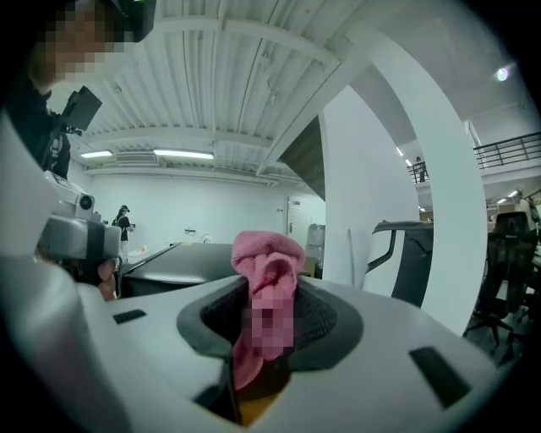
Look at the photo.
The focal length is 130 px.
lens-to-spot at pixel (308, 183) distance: 2.80 m
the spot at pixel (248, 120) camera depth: 1.75 m
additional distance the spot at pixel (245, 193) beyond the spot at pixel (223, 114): 2.06 m
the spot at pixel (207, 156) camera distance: 2.19 m
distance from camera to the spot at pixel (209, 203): 3.31 m
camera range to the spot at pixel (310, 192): 4.40 m
